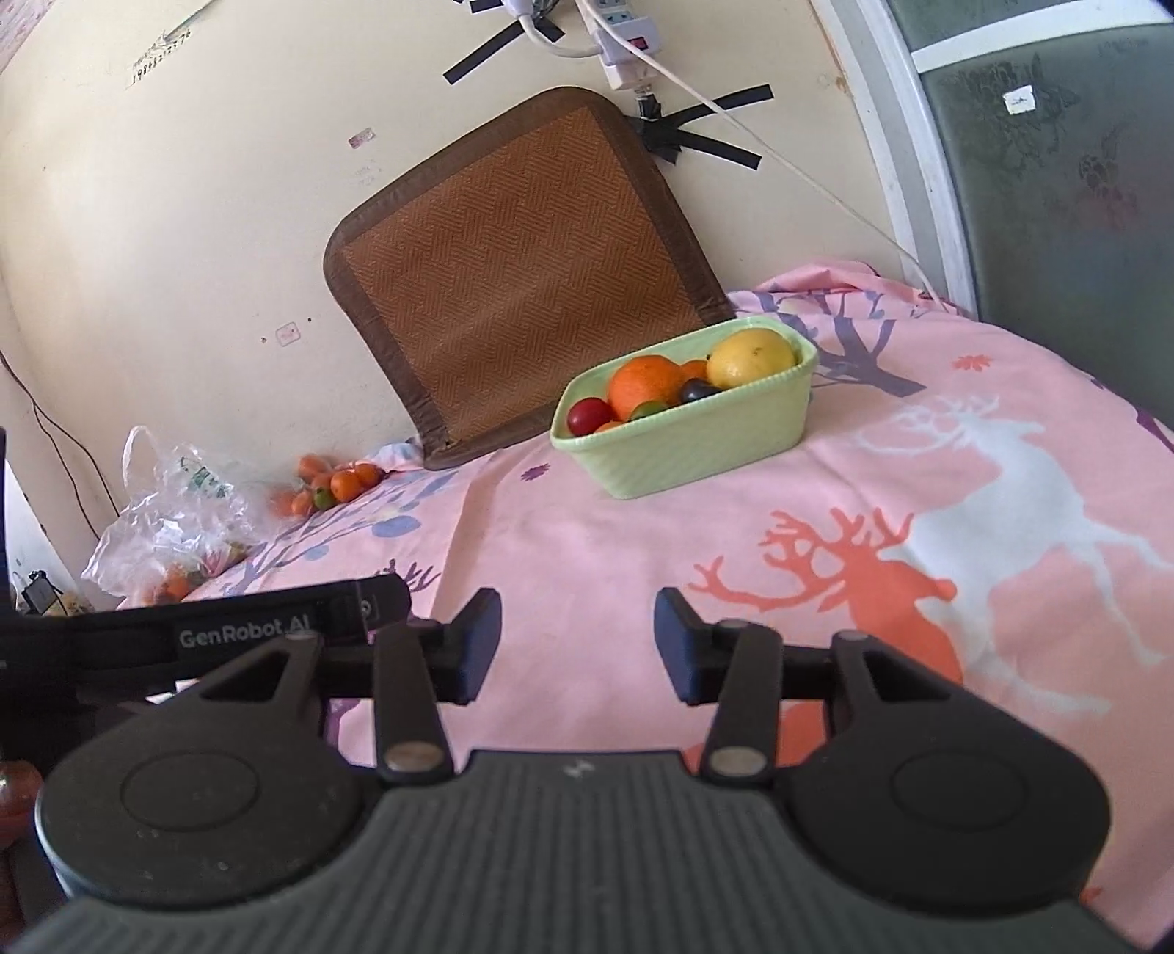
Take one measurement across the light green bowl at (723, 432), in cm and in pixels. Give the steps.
Real size ≈ 15.4 cm
Opposite edges: (565, 452), (816, 364)
Size in pixels = sqrt((816 - 565)^2 + (452 - 364)^2) = 266 px
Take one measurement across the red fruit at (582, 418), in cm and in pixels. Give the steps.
Real size ≈ 3.1 cm
Opposite edges: (567, 427), (608, 403)
Size in pixels = sqrt((608 - 567)^2 + (427 - 403)^2) = 48 px
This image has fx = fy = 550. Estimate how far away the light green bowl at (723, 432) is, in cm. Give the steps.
Distance = focal length * real size / size in pixels = 550 * 15.4 / 266 = 31.8 cm
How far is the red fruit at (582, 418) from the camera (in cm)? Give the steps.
Distance = focal length * real size / size in pixels = 550 * 3.1 / 48 = 35.5 cm
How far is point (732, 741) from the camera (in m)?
0.060
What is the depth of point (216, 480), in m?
0.582
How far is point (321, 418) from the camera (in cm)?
66.7
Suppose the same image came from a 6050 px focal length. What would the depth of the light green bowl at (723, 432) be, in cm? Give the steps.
Distance = focal length * real size / size in pixels = 6050 * 15.4 / 266 = 350.3 cm
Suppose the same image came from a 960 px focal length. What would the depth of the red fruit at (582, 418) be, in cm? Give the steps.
Distance = focal length * real size / size in pixels = 960 * 3.1 / 48 = 62.0 cm
